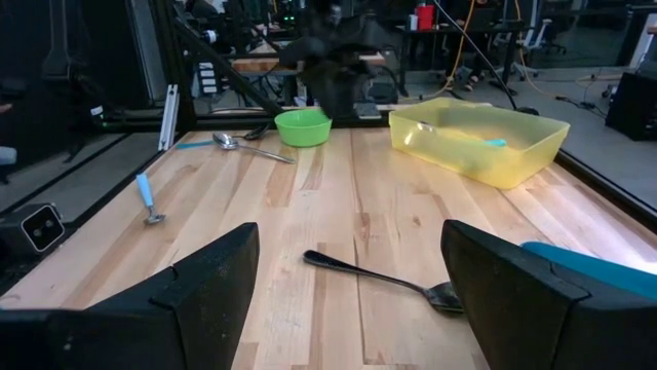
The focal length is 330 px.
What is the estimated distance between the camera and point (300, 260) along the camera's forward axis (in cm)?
37.7

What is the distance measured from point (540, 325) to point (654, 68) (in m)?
3.758

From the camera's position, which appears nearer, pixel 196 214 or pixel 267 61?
pixel 196 214

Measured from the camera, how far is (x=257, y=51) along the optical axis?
6.180 feet

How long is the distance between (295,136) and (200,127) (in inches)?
10.28

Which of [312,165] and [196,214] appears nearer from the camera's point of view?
[196,214]

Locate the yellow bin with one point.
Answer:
(477, 139)

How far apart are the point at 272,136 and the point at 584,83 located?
15.515ft

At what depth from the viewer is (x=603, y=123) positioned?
3021mm

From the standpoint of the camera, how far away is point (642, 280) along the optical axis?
24.4 cm

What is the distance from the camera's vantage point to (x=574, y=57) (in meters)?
4.459

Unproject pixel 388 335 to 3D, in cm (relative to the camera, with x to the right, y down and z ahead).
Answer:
(5.5, 13.2, 28.9)

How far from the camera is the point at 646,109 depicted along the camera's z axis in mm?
2582

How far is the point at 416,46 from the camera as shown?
4.122 meters

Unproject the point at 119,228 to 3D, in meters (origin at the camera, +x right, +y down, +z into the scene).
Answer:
(-0.271, 0.059, 0.435)

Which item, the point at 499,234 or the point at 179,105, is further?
the point at 179,105

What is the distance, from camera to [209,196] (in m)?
0.504

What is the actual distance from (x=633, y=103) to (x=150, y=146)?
3.532 meters
